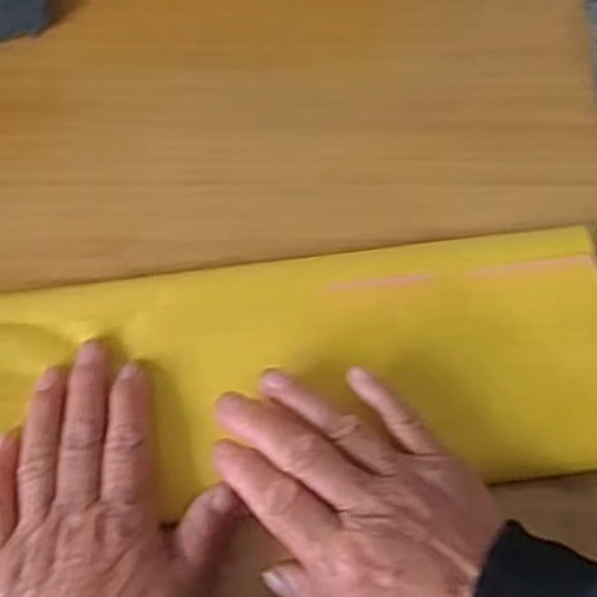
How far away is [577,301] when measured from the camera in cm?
41.2

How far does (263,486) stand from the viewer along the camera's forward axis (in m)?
0.36

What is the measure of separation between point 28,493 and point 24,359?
6.5cm

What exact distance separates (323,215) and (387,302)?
0.06 m

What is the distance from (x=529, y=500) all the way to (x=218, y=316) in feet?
0.56

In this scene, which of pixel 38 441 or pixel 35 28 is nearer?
pixel 38 441

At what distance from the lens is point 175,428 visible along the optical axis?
16.19 inches

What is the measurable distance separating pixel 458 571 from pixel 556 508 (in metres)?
0.09

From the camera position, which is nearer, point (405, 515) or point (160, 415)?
point (405, 515)

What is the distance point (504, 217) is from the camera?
437mm

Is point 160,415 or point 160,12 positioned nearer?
point 160,415

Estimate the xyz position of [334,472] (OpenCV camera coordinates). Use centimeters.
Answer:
(1.6, 7.1, 36.4)

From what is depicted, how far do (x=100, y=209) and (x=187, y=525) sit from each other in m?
0.17

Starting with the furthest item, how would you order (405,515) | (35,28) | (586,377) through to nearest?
(35,28)
(586,377)
(405,515)

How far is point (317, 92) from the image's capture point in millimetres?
471

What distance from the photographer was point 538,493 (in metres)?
0.40

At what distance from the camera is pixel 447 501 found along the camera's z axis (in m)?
0.36

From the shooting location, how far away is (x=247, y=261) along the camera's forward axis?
44.1 centimetres

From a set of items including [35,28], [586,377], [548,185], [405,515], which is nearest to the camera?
[405,515]

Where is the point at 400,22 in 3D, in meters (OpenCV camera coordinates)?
(0.061, -0.164, 0.486)

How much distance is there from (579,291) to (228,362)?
0.575 ft

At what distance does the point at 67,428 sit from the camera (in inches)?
15.81

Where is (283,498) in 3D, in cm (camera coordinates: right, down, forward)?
(-0.5, 8.0, 36.2)
